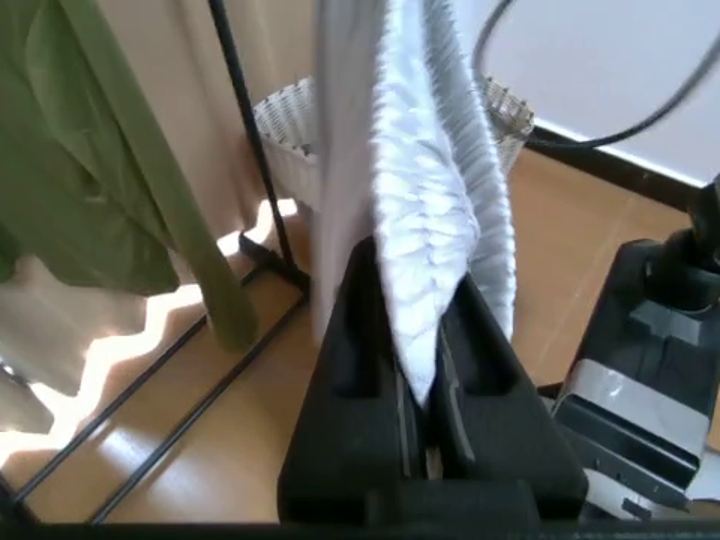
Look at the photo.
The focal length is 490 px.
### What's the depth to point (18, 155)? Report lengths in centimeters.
57.9

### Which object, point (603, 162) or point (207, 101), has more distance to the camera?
point (603, 162)

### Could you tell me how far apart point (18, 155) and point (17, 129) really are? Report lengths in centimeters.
4.6

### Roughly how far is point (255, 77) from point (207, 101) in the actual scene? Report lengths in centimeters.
13.6

